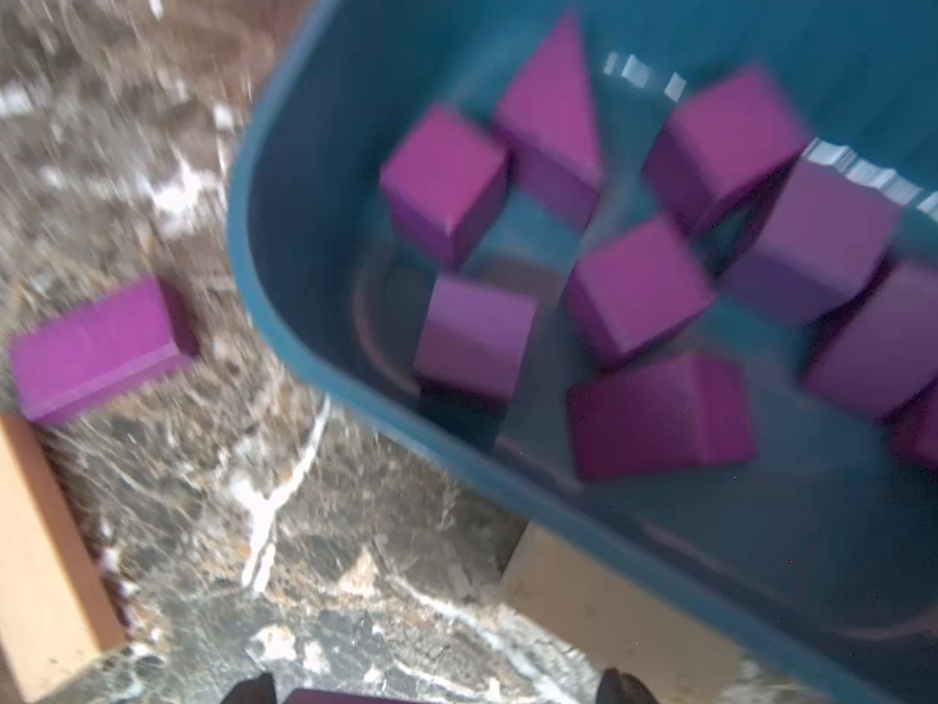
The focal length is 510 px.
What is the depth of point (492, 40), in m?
0.18
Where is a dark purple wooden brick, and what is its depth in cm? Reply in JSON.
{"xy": [637, 292], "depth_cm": 14.3}
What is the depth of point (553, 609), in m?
0.14
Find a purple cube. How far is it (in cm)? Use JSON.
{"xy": [656, 417], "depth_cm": 14.3}
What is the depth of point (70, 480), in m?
0.19
